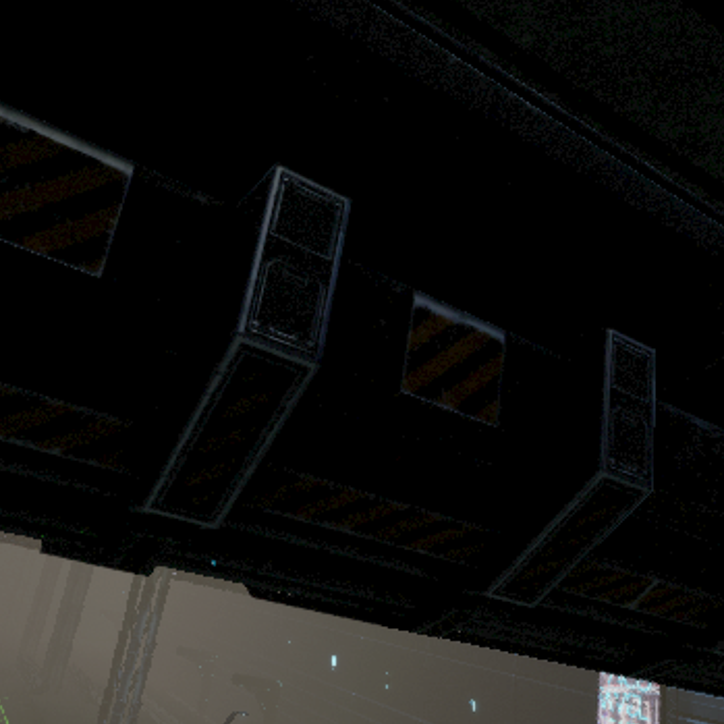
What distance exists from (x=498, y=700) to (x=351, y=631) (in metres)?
12.3

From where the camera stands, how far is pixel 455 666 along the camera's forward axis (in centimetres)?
3331

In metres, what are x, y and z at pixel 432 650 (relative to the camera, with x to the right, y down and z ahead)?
(3.36, 14.92, 34.91)

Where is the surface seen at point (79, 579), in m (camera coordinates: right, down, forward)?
(-22.97, 17.49, 50.44)

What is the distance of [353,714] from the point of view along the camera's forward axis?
1505 inches

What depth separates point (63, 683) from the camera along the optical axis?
5266cm

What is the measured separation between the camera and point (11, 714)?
4042 centimetres

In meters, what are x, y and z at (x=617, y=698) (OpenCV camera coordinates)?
(9.38, 12.72, 26.46)

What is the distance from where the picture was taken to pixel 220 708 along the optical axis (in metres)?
52.0

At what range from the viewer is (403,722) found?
34.8 metres

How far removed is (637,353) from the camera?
2.53 m

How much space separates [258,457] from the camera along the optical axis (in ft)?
6.15

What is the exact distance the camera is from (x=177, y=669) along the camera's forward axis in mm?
61679
